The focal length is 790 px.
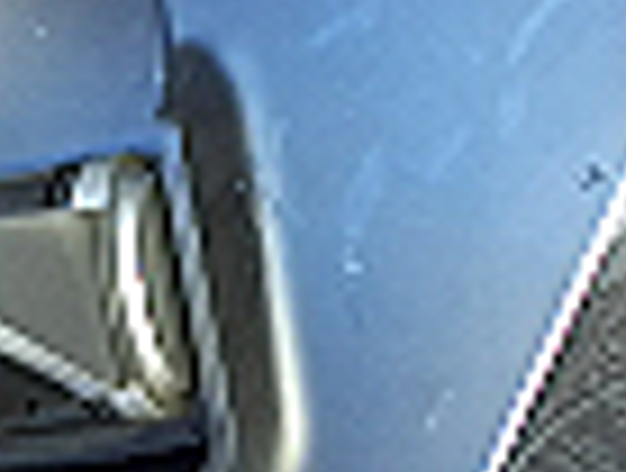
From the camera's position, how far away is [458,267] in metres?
0.39

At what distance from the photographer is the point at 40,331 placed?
0.28 m

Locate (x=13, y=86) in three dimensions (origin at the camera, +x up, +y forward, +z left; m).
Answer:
(0.090, 0.465, 0.180)

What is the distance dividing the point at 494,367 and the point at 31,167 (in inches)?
10.98

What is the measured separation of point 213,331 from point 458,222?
0.418 ft

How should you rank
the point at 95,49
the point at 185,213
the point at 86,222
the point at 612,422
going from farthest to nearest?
the point at 612,422
the point at 95,49
the point at 185,213
the point at 86,222

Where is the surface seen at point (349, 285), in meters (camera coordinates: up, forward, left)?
(-0.025, 0.395, -0.017)

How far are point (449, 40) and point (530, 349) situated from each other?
0.15 metres

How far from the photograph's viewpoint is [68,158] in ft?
1.47

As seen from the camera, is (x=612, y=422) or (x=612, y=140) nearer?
(x=612, y=140)

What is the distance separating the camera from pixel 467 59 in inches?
15.65

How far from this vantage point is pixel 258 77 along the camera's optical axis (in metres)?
0.41

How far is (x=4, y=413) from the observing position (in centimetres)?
26.6

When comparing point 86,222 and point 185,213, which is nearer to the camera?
point 86,222

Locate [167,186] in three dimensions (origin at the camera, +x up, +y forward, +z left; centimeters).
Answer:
(2.4, 38.0, 7.1)

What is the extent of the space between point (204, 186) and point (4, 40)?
0.575 feet

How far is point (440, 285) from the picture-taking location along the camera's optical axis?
390mm

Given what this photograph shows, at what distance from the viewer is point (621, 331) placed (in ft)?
2.19

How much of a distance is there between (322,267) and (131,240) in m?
0.10

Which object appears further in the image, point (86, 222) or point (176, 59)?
point (176, 59)

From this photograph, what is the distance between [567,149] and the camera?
38.6cm

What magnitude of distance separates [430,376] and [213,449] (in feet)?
0.36

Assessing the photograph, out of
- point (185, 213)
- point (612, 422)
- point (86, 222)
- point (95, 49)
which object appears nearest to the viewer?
point (86, 222)
